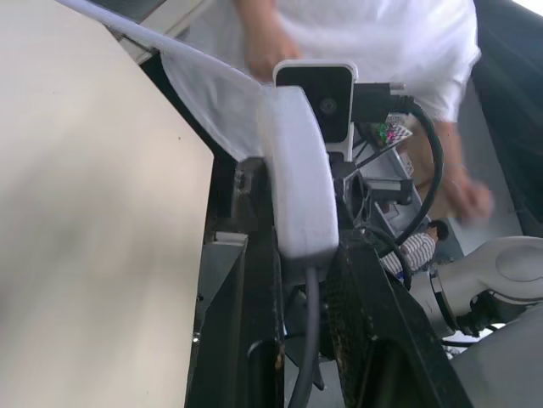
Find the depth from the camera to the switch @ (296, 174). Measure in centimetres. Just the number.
7.8
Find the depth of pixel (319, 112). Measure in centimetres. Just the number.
18.3
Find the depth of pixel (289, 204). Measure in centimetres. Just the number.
7.6
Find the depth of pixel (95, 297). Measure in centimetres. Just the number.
25.1
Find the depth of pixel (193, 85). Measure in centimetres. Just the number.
67.3
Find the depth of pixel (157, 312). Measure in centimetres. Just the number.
29.8
